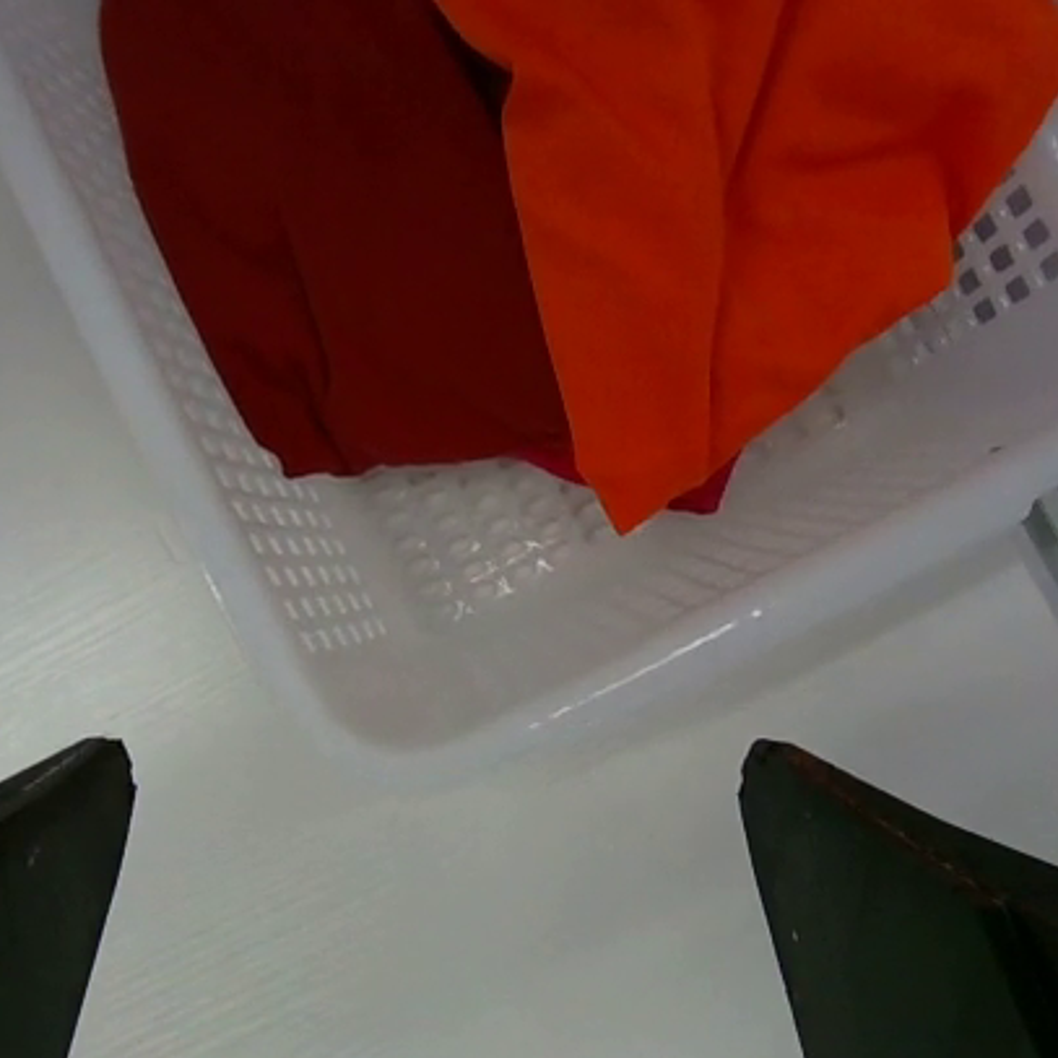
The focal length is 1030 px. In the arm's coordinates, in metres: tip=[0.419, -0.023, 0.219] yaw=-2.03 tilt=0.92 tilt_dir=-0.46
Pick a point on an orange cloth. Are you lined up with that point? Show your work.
Orange cloth: at (747, 180)
Where the gripper would land if lowered straight down: (439, 730)
Error right in the picture ≈ 0.086 m
Error up in the picture ≈ 0.151 m
Picture right, in the arm's axes = (cos(yaw), sin(yaw)) = (cos(-2.03), sin(-2.03)) = (-0.443, -0.896)
Picture up, in the arm's axes = (-sin(yaw), cos(yaw)) = (0.896, -0.443)
Move = error right * picture right + error up * picture up = 0.086 * (-0.443, -0.896) + 0.151 * (0.896, -0.443) = (0.097, -0.144) m
Target = tip + move = (0.419, -0.023) + (0.097, -0.144) = (0.516, -0.167) m
Length of the move = sqrt(0.097^2 + (-0.144)^2) = 0.174 m
Lined up (within 0.02 m)? 0.174 >= 0.02, so no
